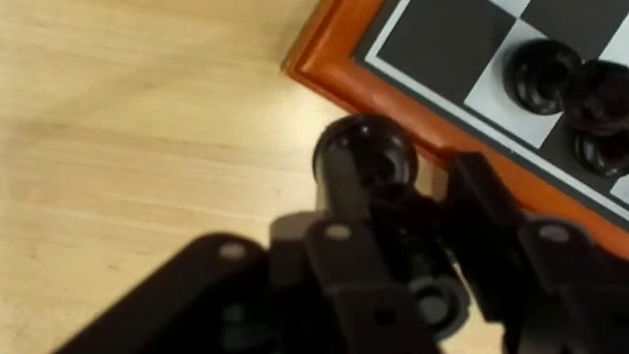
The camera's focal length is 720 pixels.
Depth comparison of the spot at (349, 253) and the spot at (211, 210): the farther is the spot at (211, 210).
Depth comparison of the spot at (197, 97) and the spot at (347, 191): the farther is the spot at (197, 97).
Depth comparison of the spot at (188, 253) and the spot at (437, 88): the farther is the spot at (437, 88).
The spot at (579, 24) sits 29.1 cm from the camera.
